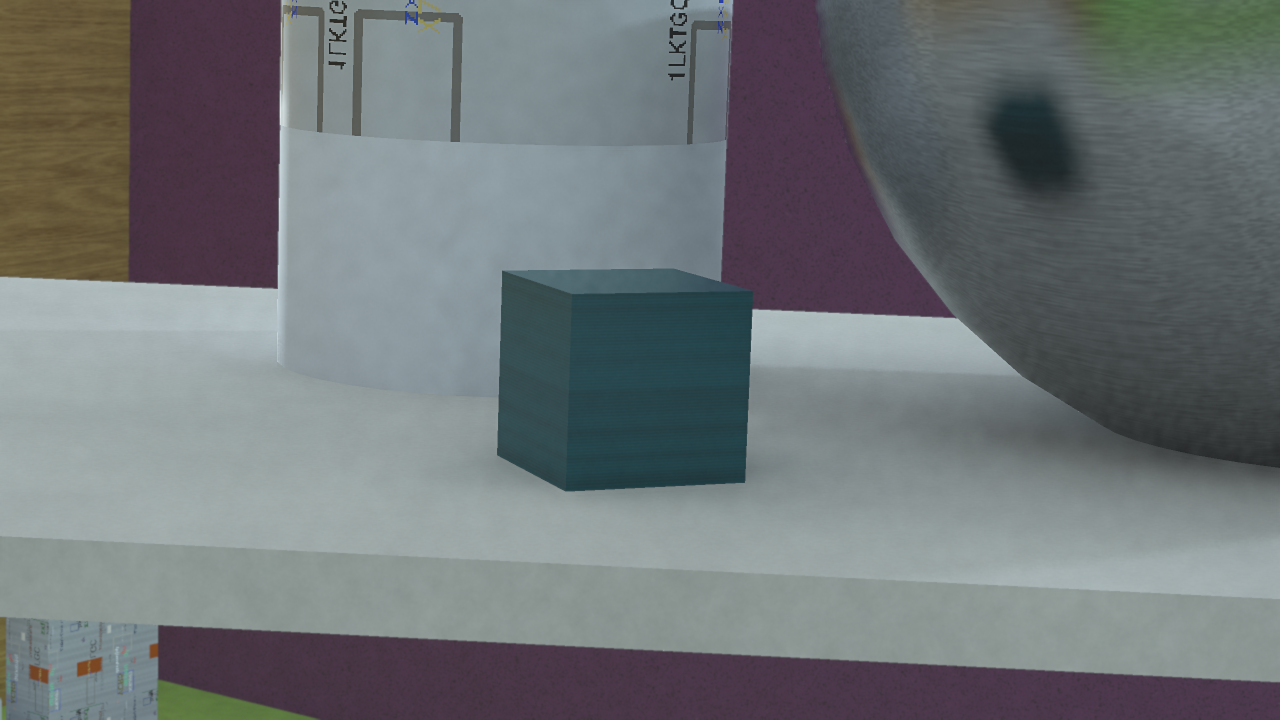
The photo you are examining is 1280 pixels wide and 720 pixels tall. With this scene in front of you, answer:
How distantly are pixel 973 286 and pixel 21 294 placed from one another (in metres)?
0.220

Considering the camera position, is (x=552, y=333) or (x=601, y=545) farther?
(x=552, y=333)

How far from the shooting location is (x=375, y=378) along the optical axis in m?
0.401

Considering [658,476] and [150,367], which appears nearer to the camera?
[658,476]

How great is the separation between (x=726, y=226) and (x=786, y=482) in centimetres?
354.6

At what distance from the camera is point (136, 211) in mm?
4570

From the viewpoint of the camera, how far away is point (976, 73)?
335 millimetres

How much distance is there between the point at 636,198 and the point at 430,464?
7.7cm

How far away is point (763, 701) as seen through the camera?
3925mm

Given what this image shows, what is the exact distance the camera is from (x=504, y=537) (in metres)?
0.297

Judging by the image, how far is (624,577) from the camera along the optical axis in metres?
0.284

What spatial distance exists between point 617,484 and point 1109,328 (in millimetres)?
72

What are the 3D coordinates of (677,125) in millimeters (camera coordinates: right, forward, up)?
(6, 404, 38)

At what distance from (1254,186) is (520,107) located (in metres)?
0.123

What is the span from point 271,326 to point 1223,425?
0.191 metres

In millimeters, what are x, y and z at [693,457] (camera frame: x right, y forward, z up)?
(7, 331, -13)

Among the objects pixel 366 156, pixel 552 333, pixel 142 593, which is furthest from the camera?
pixel 366 156

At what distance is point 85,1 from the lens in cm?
443.5

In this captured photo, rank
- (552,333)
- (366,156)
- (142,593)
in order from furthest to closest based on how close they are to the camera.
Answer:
1. (366,156)
2. (552,333)
3. (142,593)

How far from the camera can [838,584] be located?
0.283 metres

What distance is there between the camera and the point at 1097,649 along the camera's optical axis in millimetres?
282

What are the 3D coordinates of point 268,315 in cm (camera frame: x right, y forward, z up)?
(-7.1, 48.3, 0.9)
